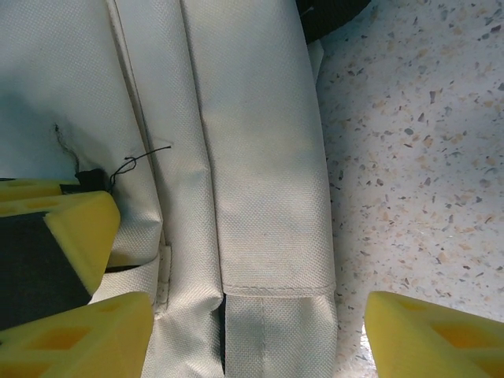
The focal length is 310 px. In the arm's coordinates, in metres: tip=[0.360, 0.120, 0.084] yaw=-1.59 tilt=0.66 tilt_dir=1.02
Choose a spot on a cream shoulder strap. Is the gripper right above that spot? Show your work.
Cream shoulder strap: at (267, 220)
Spot straight below the gripper: (306, 268)
Gap right in the picture ~ -0.014 m
Gap up in the picture ~ 0.019 m
Picture right, in the arm's axes = (cos(yaw), sin(yaw)) = (cos(-1.59), sin(-1.59)) = (-0.019, -1.000)
Picture up, in the arm's axes = (-sin(yaw), cos(yaw)) = (1.000, -0.019)
Move = gap right * picture right + gap up * picture up = -0.014 * (-0.019, -1.000) + 0.019 * (1.000, -0.019) = (0.019, 0.014) m
Goal = tip + move = (0.360, 0.120) + (0.019, 0.014) = (0.379, 0.134) m
Length of the move = sqrt(0.019**2 + 0.014**2) = 0.024 m
Lined up (within 0.02 m)? 0.024 >= 0.02, so no
